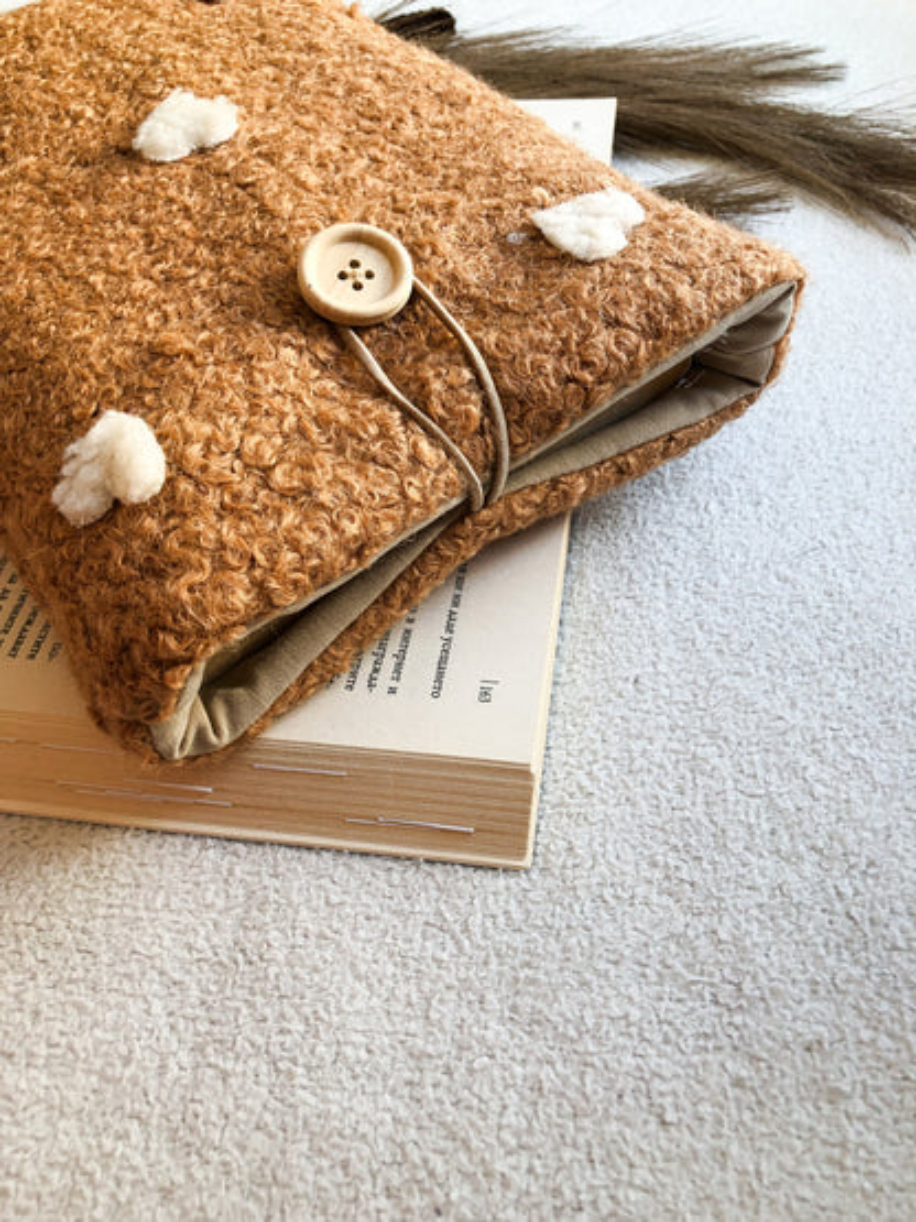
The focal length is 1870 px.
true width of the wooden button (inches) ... 1
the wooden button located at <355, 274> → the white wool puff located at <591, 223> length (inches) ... 2
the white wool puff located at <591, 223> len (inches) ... 1
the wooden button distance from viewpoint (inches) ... 17
